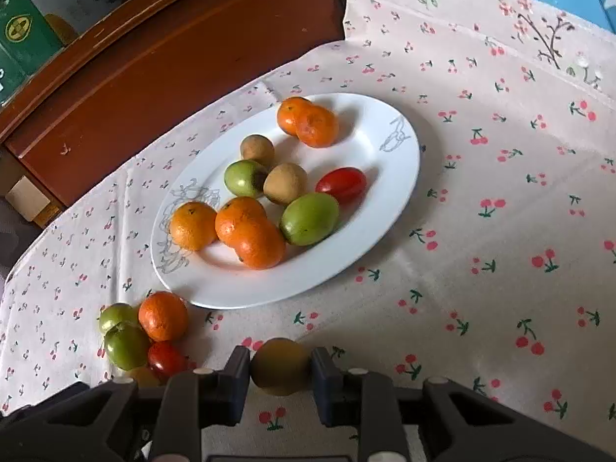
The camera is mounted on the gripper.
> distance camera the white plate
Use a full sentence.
The white plate has a depth from the camera of 23.6 centimetres.
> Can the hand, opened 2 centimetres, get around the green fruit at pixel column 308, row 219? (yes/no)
no
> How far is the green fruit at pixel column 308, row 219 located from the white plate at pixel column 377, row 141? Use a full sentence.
The estimated distance from the white plate at pixel column 377, row 141 to the green fruit at pixel column 308, row 219 is 8.9 centimetres.
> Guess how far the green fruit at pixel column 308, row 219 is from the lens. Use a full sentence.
The camera depth at the green fruit at pixel column 308, row 219 is 19.7 centimetres.
